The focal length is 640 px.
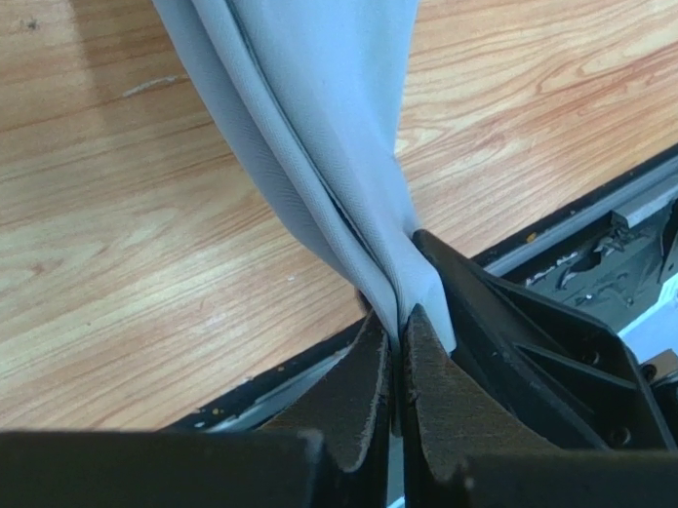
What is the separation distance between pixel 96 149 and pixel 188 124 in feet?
0.074

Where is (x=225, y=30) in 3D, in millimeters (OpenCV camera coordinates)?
(-22, -44, 124)

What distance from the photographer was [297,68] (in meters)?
0.132

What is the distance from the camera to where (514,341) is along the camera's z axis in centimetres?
17.3

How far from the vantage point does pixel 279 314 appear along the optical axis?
22.2 cm

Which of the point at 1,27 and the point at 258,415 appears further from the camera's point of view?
the point at 258,415

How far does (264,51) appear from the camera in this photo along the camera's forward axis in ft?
0.422

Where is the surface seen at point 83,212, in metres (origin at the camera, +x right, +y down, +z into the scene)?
(-0.061, -0.010, 0.159)

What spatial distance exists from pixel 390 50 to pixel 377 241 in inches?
2.45

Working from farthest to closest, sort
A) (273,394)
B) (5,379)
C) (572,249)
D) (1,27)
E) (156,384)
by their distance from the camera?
(572,249), (273,394), (156,384), (5,379), (1,27)

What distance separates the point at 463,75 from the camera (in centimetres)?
20.9

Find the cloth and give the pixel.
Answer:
(297, 38)

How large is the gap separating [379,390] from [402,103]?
0.128 metres

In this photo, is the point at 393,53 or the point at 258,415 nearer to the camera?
the point at 393,53

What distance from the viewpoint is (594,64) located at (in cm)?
24.9

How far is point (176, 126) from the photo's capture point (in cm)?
16.0

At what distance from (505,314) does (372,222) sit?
0.063 meters

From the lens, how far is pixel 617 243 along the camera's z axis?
0.351 metres
